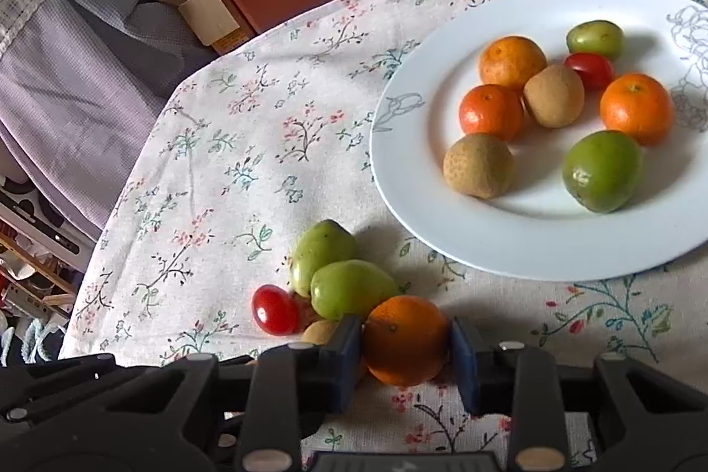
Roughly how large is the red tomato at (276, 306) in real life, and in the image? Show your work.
Actual size ~ 2.3 cm
Edges: (276, 286), (276, 336)
Size in pixels = 336 - 286 = 50 px
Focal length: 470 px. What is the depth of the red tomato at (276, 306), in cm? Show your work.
Distance from the camera = focal length * actual size / size in pixels = 470 * 2.3 / 50 = 21.6 cm
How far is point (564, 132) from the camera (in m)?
0.203
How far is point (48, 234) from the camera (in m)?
0.690
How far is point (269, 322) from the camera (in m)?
0.201
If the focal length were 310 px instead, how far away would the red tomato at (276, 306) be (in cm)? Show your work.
Distance from the camera = focal length * actual size / size in pixels = 310 * 2.3 / 50 = 14.3 cm
